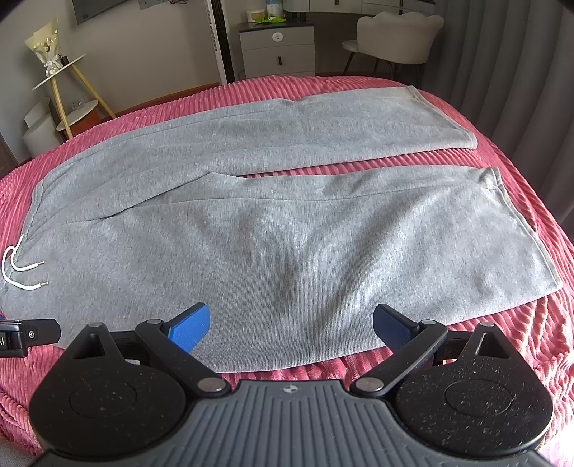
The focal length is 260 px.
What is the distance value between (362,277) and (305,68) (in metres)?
1.419

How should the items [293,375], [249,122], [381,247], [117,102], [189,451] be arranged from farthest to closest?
[117,102]
[249,122]
[381,247]
[293,375]
[189,451]

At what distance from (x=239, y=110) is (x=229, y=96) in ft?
0.338

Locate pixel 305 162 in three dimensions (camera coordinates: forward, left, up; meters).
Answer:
(0.375, -0.023, 0.116)

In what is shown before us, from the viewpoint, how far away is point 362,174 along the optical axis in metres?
0.360

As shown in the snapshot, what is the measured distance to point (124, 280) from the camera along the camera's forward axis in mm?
297

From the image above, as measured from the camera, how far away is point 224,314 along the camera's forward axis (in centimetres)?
26.7

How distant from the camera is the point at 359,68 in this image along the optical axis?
140.7cm

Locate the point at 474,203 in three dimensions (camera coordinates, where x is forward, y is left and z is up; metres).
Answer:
(0.318, -0.265, 0.056)

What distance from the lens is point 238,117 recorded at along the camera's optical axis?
0.473 m

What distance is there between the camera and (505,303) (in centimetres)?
23.8

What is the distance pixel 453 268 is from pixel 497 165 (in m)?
0.305

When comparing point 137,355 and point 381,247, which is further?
point 381,247

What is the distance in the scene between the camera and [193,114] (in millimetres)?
491

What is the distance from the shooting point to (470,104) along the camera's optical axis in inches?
38.93

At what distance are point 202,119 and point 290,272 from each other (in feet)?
1.263

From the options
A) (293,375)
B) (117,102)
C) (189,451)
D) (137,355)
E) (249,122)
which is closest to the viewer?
(189,451)

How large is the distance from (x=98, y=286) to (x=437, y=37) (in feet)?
5.840

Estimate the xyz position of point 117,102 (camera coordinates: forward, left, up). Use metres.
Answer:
(1.573, 1.333, 1.090)

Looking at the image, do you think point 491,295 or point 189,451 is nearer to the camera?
point 189,451

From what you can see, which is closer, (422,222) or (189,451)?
(189,451)

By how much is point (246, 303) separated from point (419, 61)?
151.2 centimetres

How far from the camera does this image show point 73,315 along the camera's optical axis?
0.267 metres
